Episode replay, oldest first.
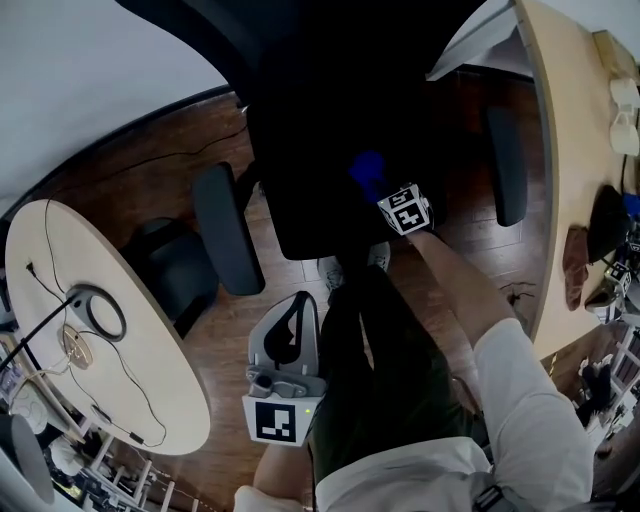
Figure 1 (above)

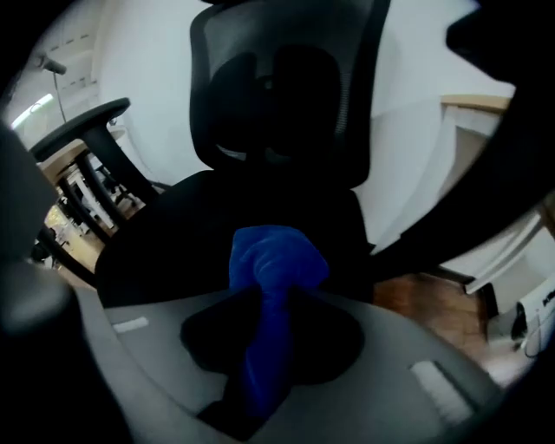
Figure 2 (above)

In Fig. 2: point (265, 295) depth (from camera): 0.096 m
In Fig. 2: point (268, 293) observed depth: 0.096 m
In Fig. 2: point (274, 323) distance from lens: 0.088 m
